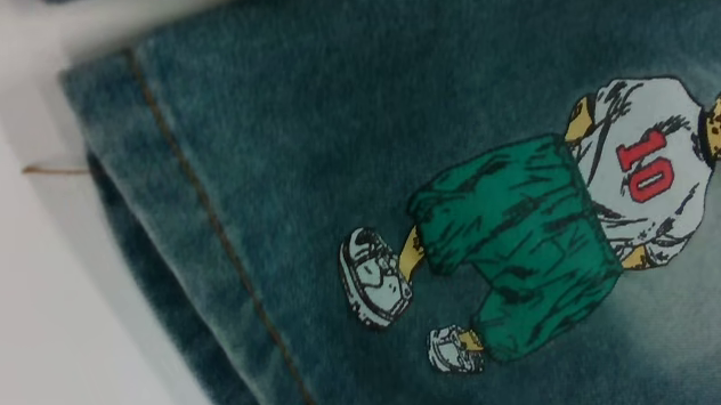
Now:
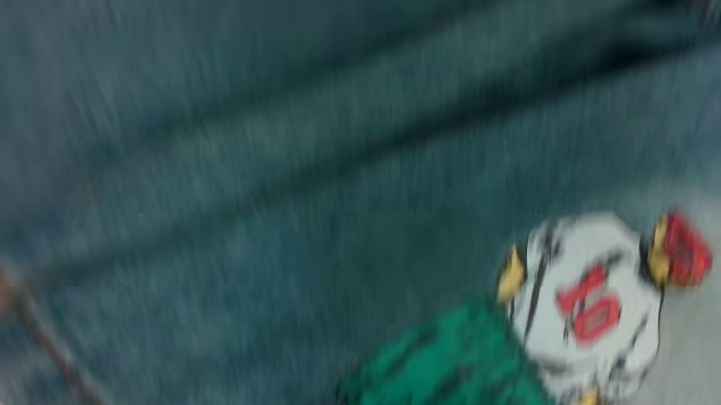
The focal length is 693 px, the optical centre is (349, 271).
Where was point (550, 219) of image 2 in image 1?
[624, 82]
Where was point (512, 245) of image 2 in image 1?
[587, 99]
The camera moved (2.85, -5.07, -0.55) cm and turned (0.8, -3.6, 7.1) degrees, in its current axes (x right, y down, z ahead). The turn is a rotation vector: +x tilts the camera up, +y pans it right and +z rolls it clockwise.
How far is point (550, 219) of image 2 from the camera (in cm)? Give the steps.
Same point in image 1: (624, 82)
Lens distortion: small
With the camera's turn undone = (624, 82) rotated by (-0.8, 3.6, -7.1) degrees = (649, 52)
Shift in y = 52 - 219 = -167 px
Pixels from centre = 52 - 271 = -219 px
Depth = (focal length · move down - pixels from centre · move ahead) / shift = (693 · (-5.07) - (-219) · (-0.55)) / (-167) = (-3513.51 - 120.45) / (-167) = -3633.96 / (-167) = 21.8 cm
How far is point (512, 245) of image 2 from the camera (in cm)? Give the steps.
Same point in image 1: (587, 99)
Lens distortion: small
With the camera's turn undone = (587, 99) rotated by (-0.8, 3.6, -7.1) degrees = (613, 74)
Shift in y = 74 - 245 = -171 px
Pixels from centre = 74 - 271 = -197 px
Depth = (focal length · move down - pixels from centre · move ahead) / shift = (693 · (-5.07) - (-197) · (-0.55)) / (-171) = (-3513.51 - 108.35) / (-171) = -3621.86 / (-171) = 21.2 cm
